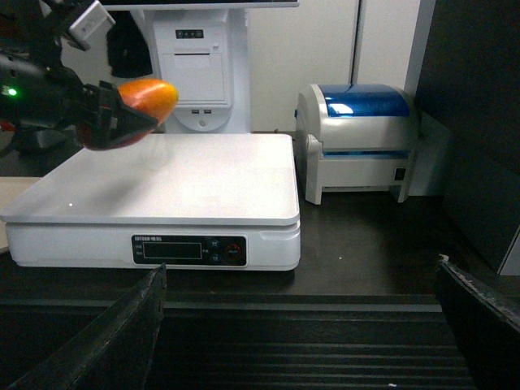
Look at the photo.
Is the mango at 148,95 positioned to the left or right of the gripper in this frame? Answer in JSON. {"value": "left"}
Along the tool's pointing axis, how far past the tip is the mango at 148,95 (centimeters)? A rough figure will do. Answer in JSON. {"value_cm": 29}
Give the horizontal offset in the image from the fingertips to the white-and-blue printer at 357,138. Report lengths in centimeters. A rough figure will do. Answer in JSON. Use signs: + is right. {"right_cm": 12}
